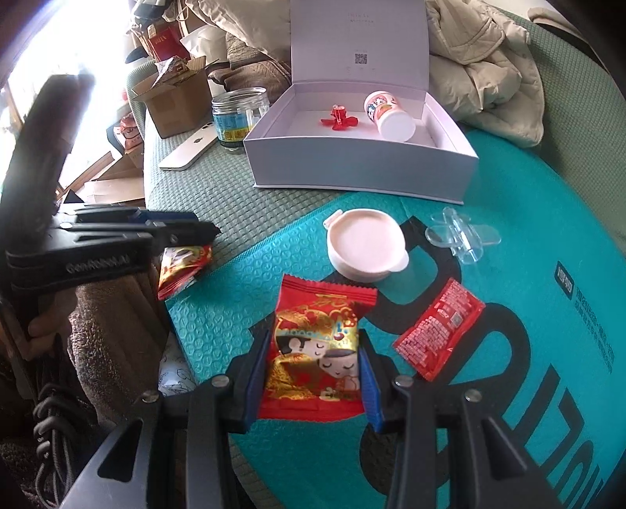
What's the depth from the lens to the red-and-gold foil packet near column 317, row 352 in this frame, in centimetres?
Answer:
~10.0 cm
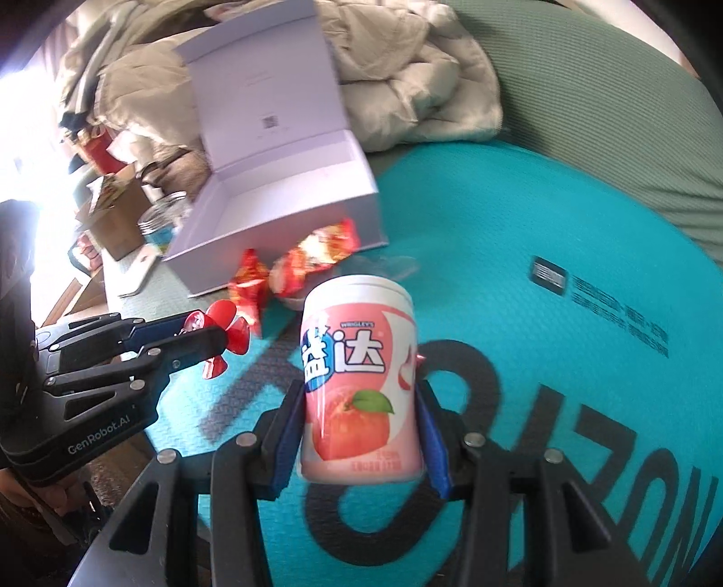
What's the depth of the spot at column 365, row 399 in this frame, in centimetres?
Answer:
~9.1 cm
